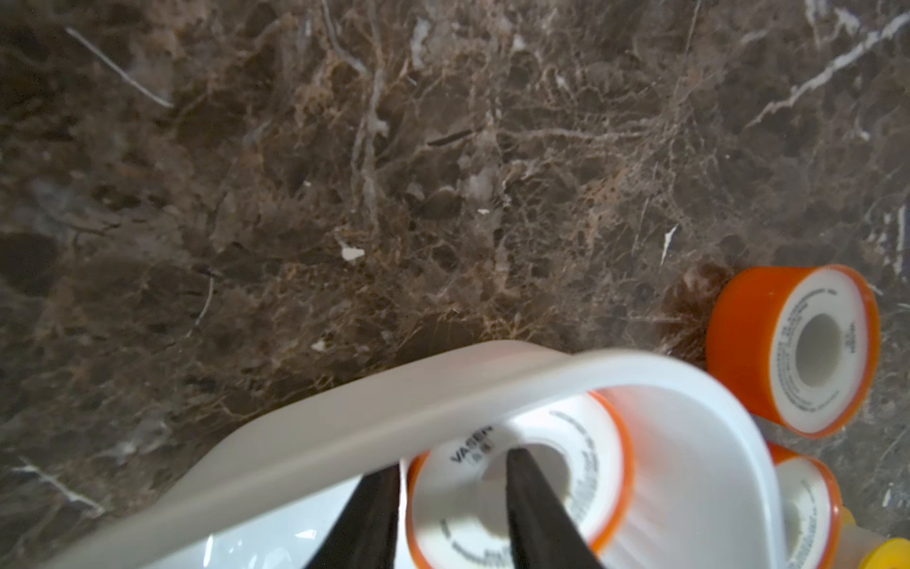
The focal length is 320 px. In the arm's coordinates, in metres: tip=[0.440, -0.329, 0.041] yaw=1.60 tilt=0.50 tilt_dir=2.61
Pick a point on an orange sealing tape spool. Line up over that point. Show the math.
Orange sealing tape spool: at (794, 340)
Where the gripper would land: (432, 422)
Offset right in the picture ≈ 0.154 m
Offset up in the picture ≈ 0.025 m
Picture right, in the arm's axes = (cos(yaw), sin(yaw)) = (cos(1.60), sin(1.60)) = (-0.029, 1.000)
Picture up, in the arm's axes = (-sin(yaw), cos(yaw)) = (-1.000, -0.029)
Move = offset right * picture right + offset up * picture up = 0.154 * (-0.029, 1.000) + 0.025 * (-1.000, -0.029) = (-0.029, 0.153) m
Target = tip + move = (0.440, -0.329) + (-0.029, 0.153) = (0.411, -0.176) m
Distance to move = sqrt((-0.029)^2 + 0.153^2) = 0.156 m
Lined up to begin with (within 0.02 m)? 0.156 >= 0.02, so no
